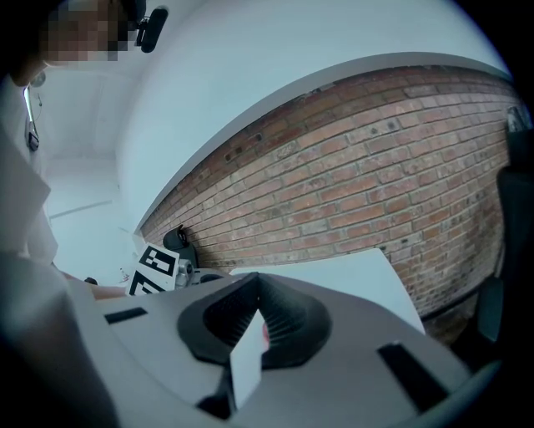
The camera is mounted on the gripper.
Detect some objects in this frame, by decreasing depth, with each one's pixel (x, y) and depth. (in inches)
- black office chair: [175, 240], 30.6 in
- black and white marker: [164, 263], 6.0 in

